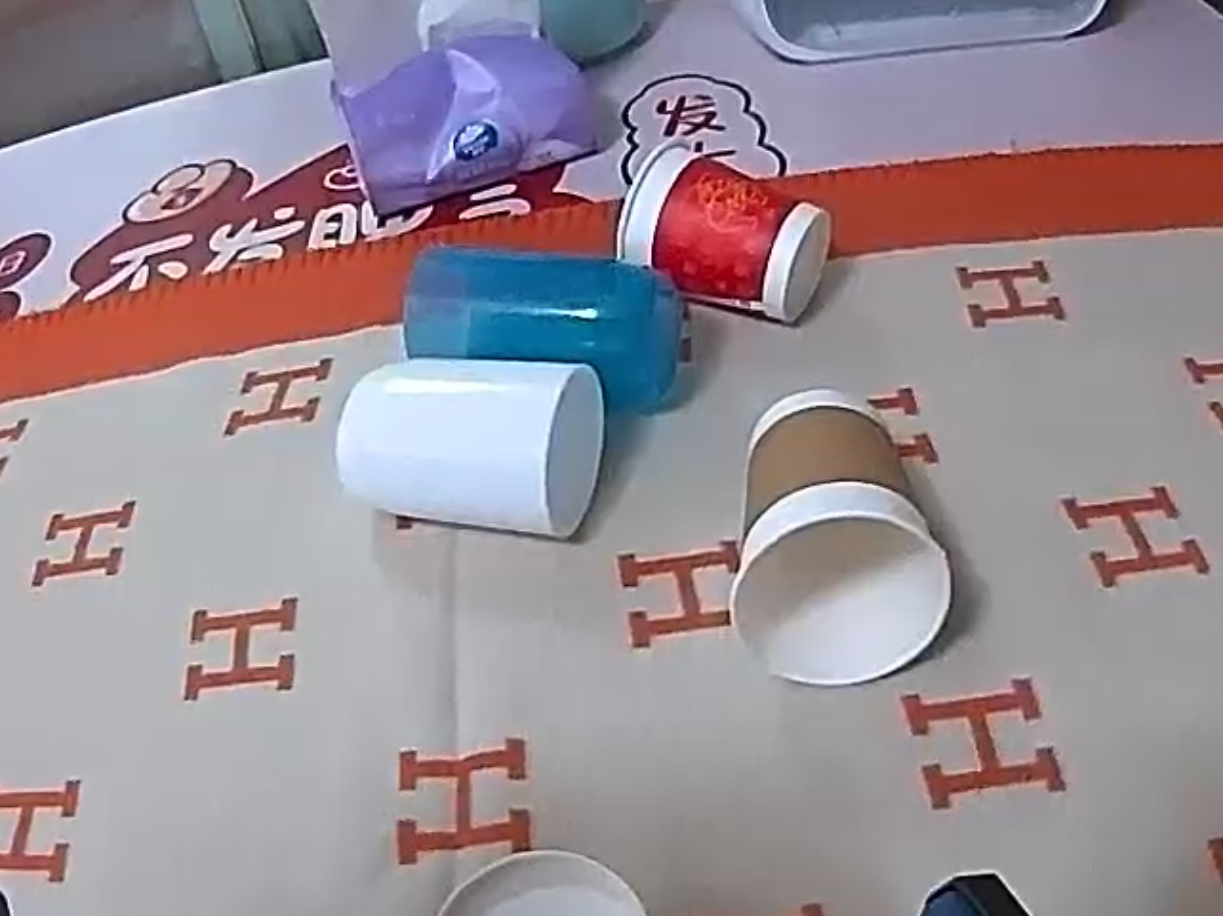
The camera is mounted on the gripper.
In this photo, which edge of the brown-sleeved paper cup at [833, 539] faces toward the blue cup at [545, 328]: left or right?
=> Left.
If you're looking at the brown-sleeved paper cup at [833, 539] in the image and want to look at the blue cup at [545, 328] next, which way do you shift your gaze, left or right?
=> Left.
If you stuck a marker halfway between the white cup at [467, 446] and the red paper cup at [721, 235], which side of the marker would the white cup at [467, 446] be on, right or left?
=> Left.
